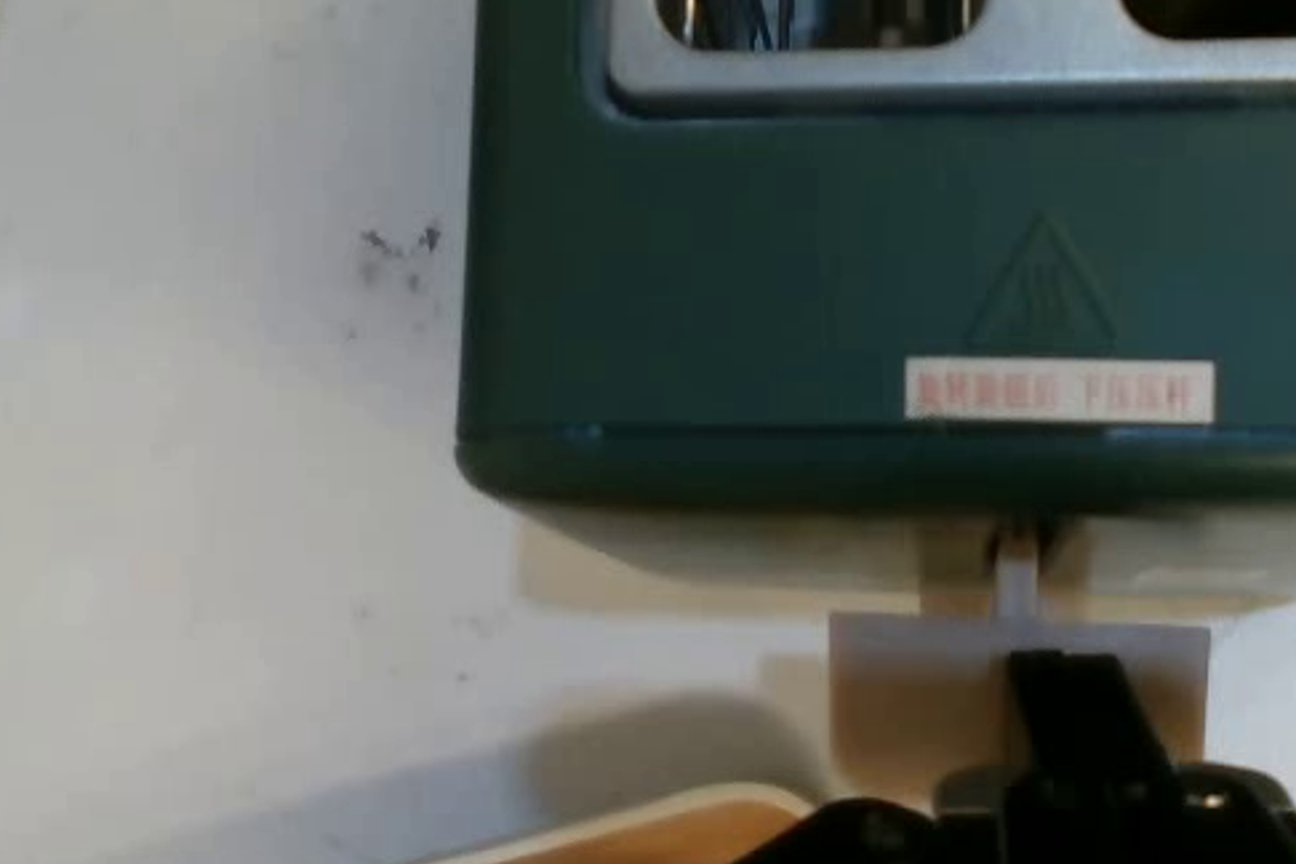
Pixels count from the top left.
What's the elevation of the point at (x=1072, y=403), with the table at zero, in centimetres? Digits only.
16
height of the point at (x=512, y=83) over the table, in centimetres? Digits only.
16
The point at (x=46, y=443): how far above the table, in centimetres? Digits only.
0
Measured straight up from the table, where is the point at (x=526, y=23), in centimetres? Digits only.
16
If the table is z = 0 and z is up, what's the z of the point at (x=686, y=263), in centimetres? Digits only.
16
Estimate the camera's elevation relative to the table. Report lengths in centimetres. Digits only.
32
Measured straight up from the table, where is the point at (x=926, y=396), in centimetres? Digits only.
16
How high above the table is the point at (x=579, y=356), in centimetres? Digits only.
16
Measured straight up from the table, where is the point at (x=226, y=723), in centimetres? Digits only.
0
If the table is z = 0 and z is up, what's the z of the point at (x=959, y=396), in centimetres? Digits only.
16
